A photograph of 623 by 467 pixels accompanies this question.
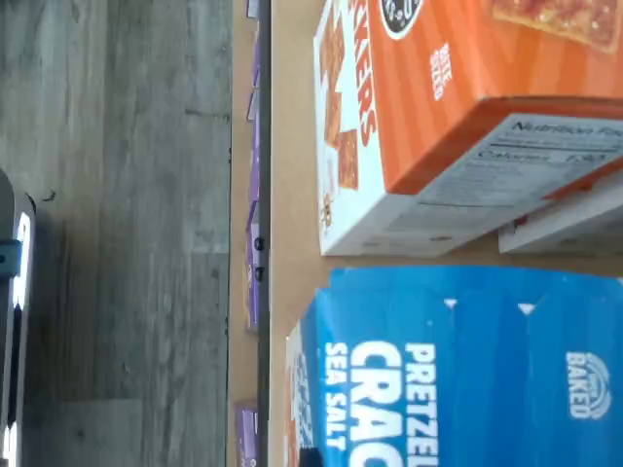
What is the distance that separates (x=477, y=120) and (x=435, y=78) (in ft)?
0.07

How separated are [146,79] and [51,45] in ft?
0.58

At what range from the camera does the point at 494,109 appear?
0.482 ft

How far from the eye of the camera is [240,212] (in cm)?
100.8

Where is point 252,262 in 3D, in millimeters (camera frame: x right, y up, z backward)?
(-93, -25, -807)

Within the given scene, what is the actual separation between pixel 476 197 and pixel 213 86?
3.222ft

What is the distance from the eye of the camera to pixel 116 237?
1.03 m

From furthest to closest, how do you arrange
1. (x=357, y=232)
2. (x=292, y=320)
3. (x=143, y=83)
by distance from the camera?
1. (x=143, y=83)
2. (x=292, y=320)
3. (x=357, y=232)

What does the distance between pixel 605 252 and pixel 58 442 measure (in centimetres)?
88.6

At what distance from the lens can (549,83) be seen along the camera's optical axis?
14.2cm

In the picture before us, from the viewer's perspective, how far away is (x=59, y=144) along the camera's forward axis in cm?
104.4

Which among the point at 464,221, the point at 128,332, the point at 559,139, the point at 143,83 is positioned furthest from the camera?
the point at 143,83

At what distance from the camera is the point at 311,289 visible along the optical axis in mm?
338

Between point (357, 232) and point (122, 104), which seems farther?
point (122, 104)

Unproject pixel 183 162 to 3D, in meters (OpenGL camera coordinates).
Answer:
(-0.251, 0.149, -1.081)

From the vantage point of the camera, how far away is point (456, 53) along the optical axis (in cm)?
15.4

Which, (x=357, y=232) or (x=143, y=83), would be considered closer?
(x=357, y=232)

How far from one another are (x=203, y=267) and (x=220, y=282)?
4.1 cm

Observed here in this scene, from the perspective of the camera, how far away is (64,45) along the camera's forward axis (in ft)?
3.56

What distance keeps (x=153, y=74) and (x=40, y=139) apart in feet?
0.77

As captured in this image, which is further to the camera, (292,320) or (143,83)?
(143,83)

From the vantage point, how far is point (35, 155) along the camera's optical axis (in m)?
1.03

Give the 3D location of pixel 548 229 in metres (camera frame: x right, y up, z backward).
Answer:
(0.122, 0.008, -0.314)
